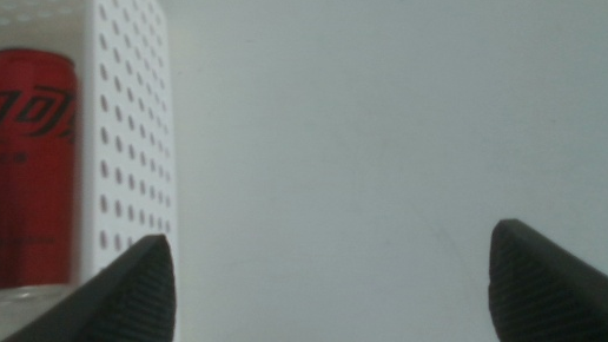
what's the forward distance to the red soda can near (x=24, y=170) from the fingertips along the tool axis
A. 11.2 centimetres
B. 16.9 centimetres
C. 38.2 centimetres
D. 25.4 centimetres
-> B. 16.9 centimetres
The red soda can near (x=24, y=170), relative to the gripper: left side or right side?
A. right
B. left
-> B. left
